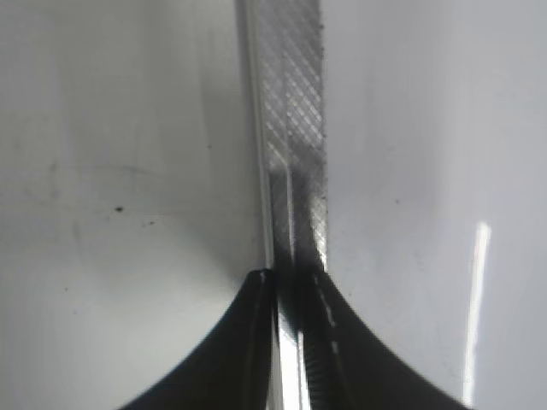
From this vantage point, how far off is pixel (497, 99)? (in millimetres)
109 mm.
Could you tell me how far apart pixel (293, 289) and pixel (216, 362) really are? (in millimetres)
43 mm.
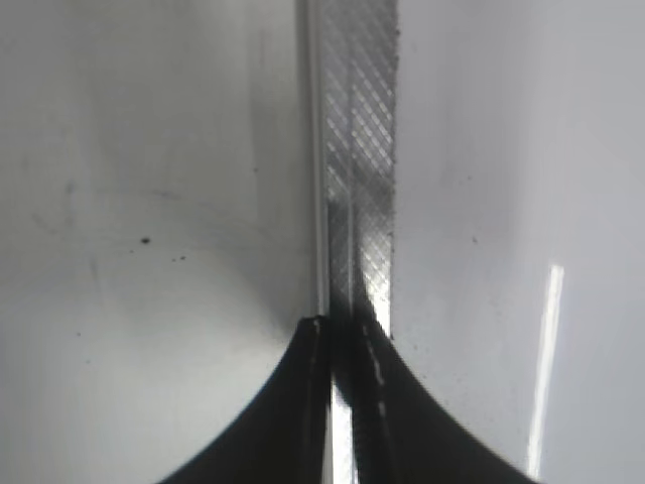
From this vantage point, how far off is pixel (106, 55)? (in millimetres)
98 mm.
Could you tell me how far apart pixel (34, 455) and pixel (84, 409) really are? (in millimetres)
17 mm.
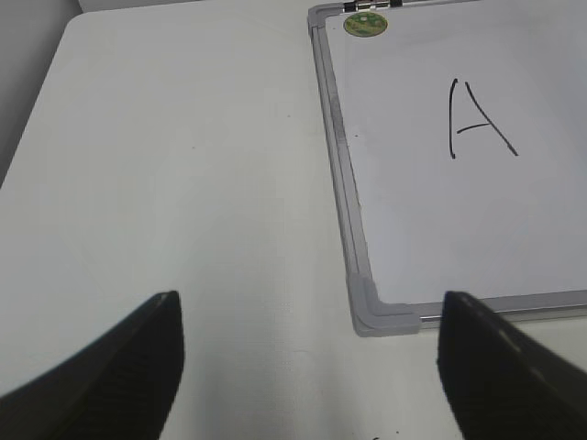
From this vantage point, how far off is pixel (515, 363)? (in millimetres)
82 mm.
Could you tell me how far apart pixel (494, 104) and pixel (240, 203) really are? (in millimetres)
296 mm.
